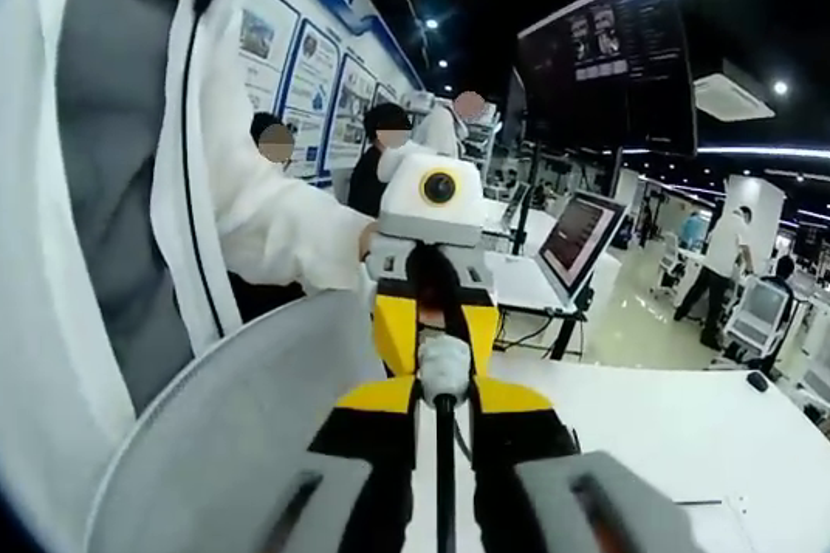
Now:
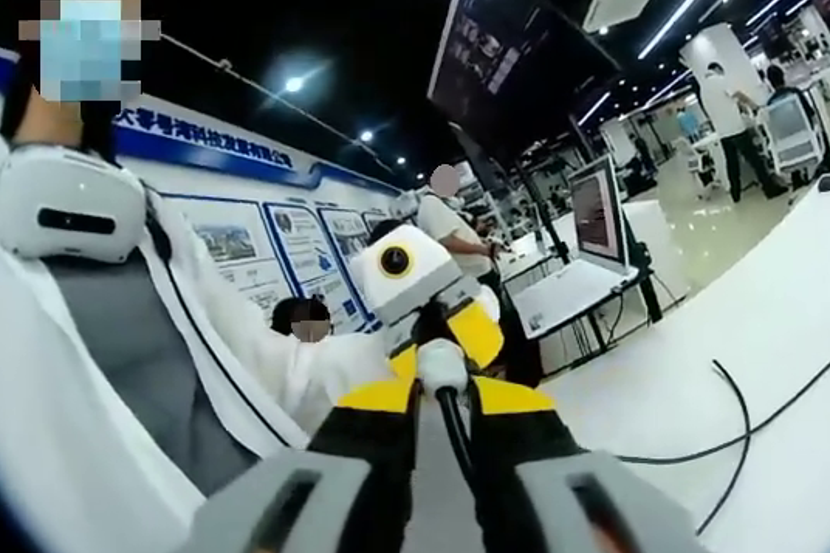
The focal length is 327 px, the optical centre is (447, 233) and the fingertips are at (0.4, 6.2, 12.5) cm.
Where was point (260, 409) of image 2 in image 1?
[196, 217]
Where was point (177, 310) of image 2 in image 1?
[176, 70]
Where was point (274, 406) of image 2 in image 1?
[210, 220]
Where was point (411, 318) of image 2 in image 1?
[406, 245]
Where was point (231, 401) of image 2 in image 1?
[172, 194]
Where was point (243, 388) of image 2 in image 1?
[193, 186]
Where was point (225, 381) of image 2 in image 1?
[179, 169]
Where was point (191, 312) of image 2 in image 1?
[189, 78]
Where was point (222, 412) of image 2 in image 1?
[156, 201]
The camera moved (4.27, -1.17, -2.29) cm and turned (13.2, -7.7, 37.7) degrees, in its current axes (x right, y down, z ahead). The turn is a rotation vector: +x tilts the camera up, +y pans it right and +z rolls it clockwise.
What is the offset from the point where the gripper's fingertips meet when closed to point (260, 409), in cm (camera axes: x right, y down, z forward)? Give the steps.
In image 1: (196, 217)
Lens distortion: significant, but it mostly cancels in the depth
Corrected for the turn = (196, 217) rotated by (-13.2, 7.7, -37.7) degrees = (307, 428)
Shift in x = 307 − 260 = 47 px
Pixels from centre = 307 − 447 = -140 px
Depth = (focal length × move right − pixels from centre × move ahead) ÷ shift = (327 × 4.27 − (-140) × (-2.29)) ÷ 47 = (1396.29 − 320.6) ÷ 47 = 1075.69 ÷ 47 = 22.9 cm
Right of the camera ≈ -16.9 cm
Down from the camera ≈ 15.9 cm
From the fingertips = (right, down, depth) − fingertips = (-16.9, 15.9, 22.9) − (0.4, 6.2, 12.5) = (-17.3, 9.7, 10.4) cm
Between the fingers? no
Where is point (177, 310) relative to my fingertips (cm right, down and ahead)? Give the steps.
In image 1: (176, 70)
Lens distortion: too large to triangulate
Depth by eye ≈ 21.6 cm
Right of the camera ≈ -24.7 cm
Down from the camera ≈ 7.0 cm
From the fingertips = (right, down, depth) − fingertips = (-24.7, 7.0, 21.6) − (0.4, 6.2, 12.5) = (-25.1, 0.8, 9.1) cm
Between the fingers? no
